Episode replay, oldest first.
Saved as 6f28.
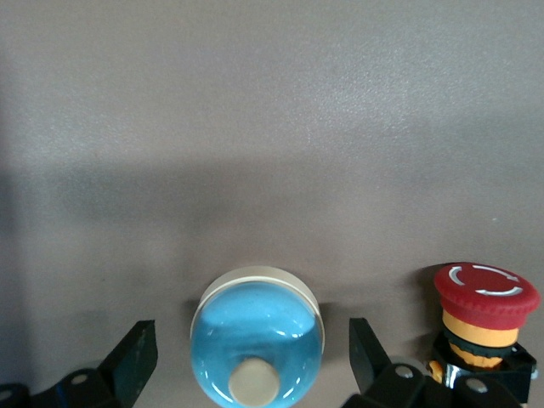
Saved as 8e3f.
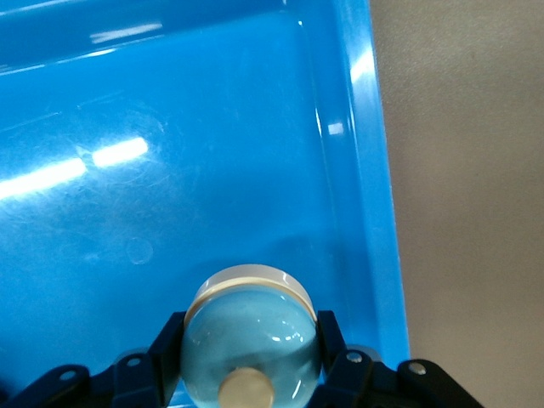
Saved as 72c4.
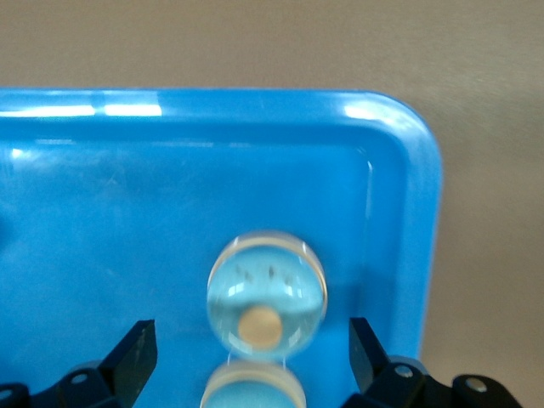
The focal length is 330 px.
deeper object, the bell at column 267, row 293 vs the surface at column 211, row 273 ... The surface at column 211, row 273.
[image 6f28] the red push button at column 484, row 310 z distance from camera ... 0.128 m.
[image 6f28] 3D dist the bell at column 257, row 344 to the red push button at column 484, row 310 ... 0.091 m.
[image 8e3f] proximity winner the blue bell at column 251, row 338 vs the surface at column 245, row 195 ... The blue bell at column 251, row 338.
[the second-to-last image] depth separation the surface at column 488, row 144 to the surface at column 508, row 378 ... 0.029 m.
